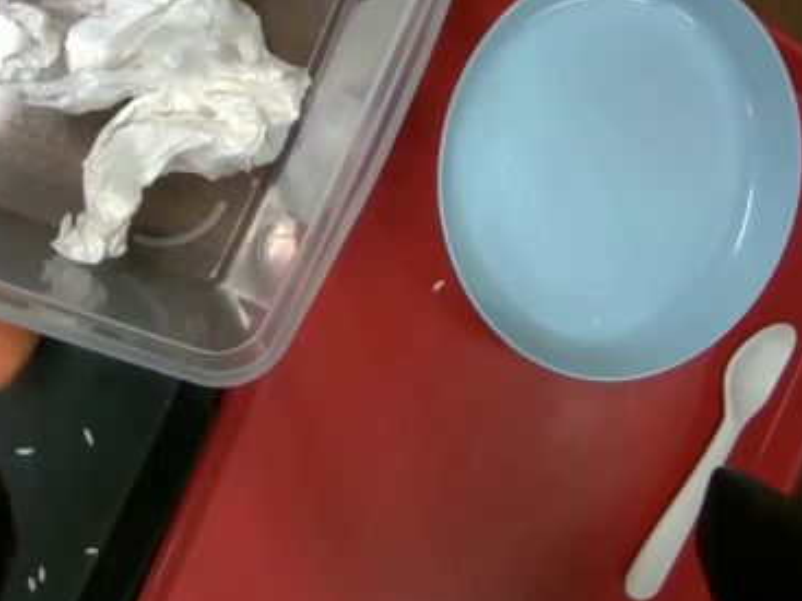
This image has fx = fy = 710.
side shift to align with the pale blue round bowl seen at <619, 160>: 12.0 cm right
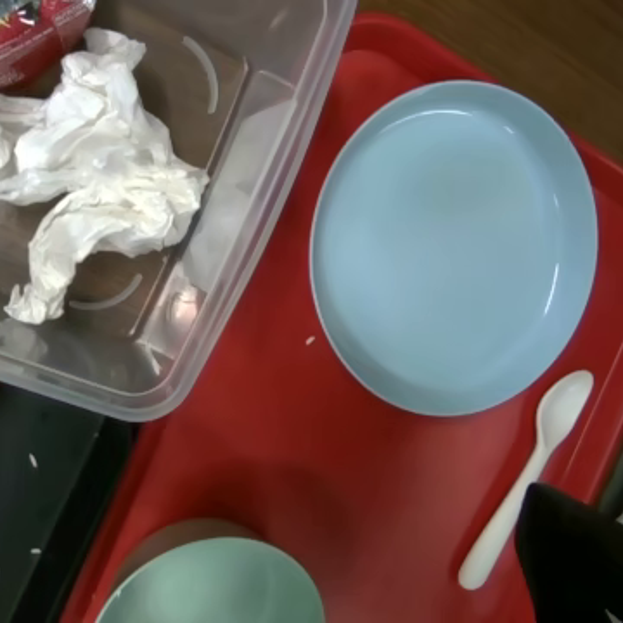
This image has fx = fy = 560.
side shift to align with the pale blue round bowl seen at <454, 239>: 12.0 cm right
